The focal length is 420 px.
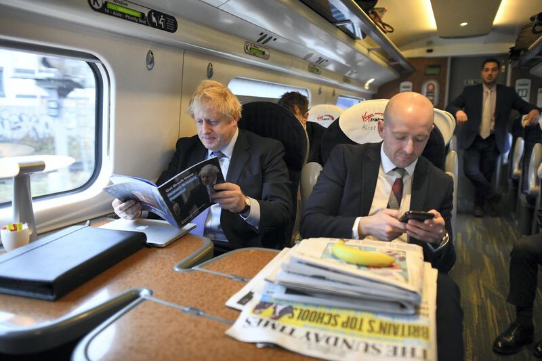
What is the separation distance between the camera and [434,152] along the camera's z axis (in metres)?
2.33

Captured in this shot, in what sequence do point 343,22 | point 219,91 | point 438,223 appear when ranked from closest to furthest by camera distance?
1. point 438,223
2. point 219,91
3. point 343,22

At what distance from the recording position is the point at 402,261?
1258 mm

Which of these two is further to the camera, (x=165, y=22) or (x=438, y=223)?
(x=165, y=22)

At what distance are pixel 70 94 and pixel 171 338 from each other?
70.4 inches

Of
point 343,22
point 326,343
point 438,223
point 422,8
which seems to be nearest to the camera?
point 326,343

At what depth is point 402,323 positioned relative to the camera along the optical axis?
1054 millimetres

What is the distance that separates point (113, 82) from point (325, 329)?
1.93m

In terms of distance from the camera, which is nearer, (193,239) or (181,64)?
(193,239)

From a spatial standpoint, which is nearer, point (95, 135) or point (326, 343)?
point (326, 343)

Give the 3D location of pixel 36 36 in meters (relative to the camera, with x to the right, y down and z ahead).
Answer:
(-1.05, -0.64, 1.88)

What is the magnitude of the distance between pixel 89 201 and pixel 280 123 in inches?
47.9

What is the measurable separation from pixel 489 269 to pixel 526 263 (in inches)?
56.7

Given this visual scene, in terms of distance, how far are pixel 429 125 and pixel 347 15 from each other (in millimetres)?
2209

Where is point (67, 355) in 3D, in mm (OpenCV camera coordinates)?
(-793, 681, 1636)

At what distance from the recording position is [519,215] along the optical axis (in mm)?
5219

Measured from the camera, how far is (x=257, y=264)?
1540 millimetres

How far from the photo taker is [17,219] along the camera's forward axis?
172cm

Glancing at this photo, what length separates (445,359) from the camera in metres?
1.12

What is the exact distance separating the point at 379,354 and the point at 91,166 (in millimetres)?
2118

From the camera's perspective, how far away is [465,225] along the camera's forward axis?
17.9ft

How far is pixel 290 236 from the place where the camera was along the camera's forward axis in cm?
265

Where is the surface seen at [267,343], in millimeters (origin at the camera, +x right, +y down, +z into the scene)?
(-7, 394, 1014)
